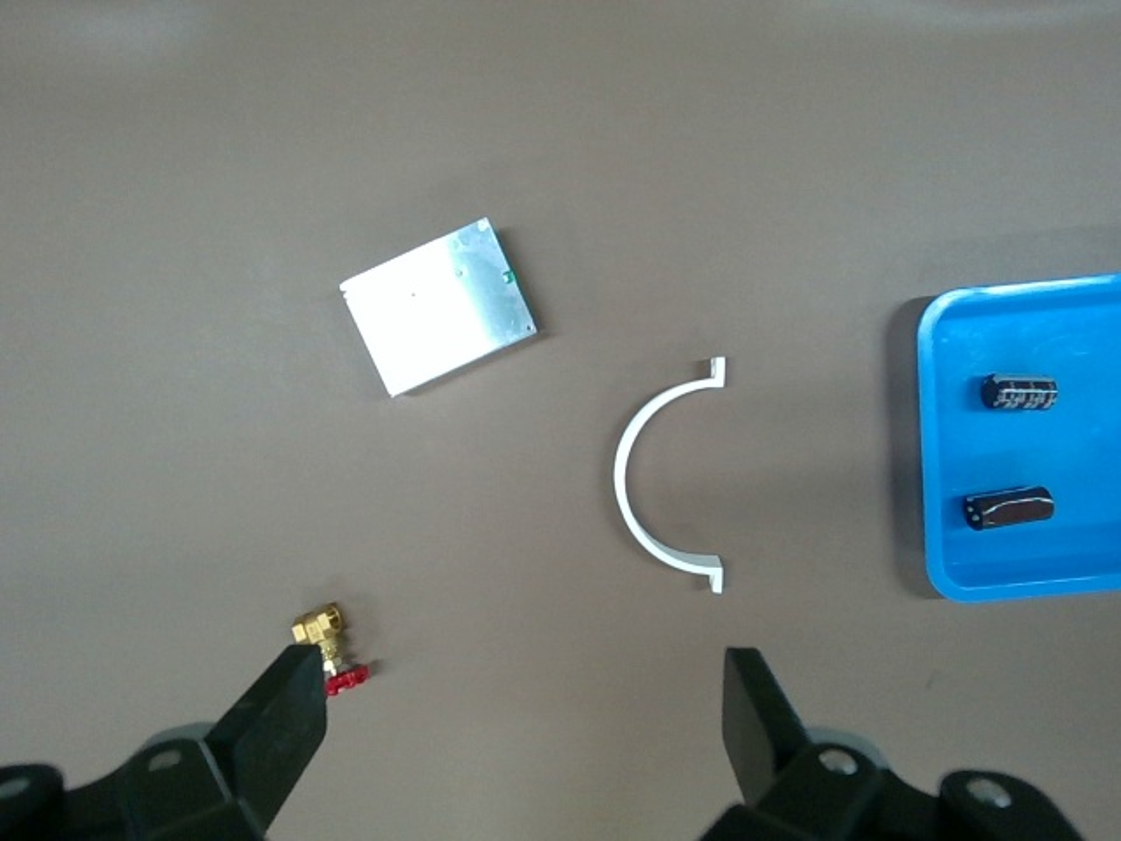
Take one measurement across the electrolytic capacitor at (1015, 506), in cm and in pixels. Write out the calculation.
Physical size ~ 7.0 cm
Edge pixels: (966, 514), (1052, 501)
Size in pixels = sqrt((1052 - 966)**2 + (514 - 501)**2) = 87 px
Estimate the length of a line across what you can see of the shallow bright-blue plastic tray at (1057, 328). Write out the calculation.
Physical size ~ 26.1 cm
Edge pixels: (1019, 284), (1019, 596)
Size in pixels = 596 - 284 = 312 px
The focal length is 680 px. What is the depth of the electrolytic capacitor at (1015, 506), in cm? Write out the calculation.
Distance = focal length * physical size / size in pixels = 680 * 7.0 / 87 = 54.7 cm
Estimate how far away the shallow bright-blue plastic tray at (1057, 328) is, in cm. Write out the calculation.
Distance = focal length * physical size / size in pixels = 680 * 26.1 / 312 = 56.9 cm
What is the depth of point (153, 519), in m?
0.596
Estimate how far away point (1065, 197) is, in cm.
56.7
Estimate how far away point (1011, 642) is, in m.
0.606
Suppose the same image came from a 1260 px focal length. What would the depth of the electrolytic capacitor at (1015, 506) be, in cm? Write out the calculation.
Distance = focal length * physical size / size in pixels = 1260 * 7.0 / 87 = 101.4 cm
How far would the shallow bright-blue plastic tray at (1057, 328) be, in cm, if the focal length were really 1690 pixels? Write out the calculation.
Distance = focal length * physical size / size in pixels = 1690 * 26.1 / 312 = 141.4 cm
